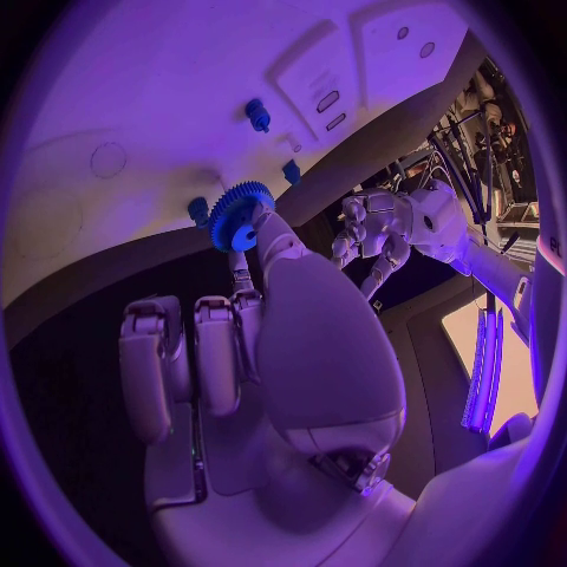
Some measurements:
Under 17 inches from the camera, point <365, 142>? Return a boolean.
true
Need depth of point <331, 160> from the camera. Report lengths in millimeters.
247
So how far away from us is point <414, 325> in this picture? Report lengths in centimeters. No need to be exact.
190
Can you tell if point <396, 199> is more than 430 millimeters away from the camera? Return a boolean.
false
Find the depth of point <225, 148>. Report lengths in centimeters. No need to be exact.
11
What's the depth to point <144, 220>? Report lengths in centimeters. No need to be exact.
11
